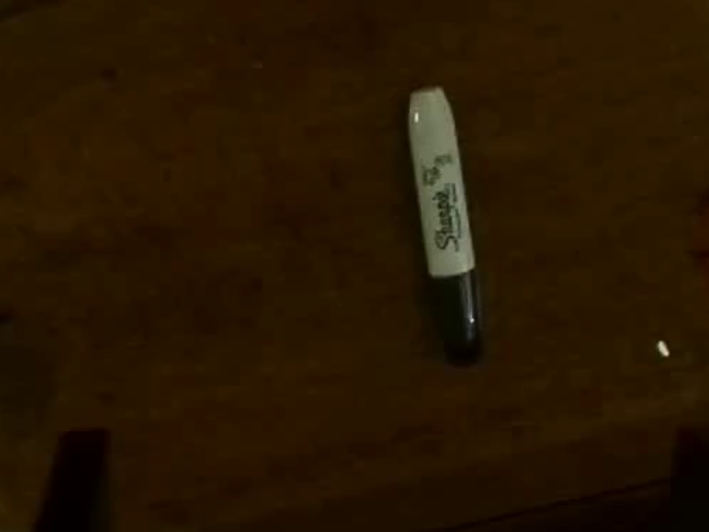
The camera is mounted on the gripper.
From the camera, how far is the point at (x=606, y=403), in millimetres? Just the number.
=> 544
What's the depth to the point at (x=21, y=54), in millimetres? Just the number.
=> 469
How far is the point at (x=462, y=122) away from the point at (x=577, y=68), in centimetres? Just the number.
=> 5.2
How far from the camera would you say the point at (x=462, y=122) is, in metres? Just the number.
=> 0.483
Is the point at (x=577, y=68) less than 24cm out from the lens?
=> no
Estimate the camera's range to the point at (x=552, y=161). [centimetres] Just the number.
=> 49.1
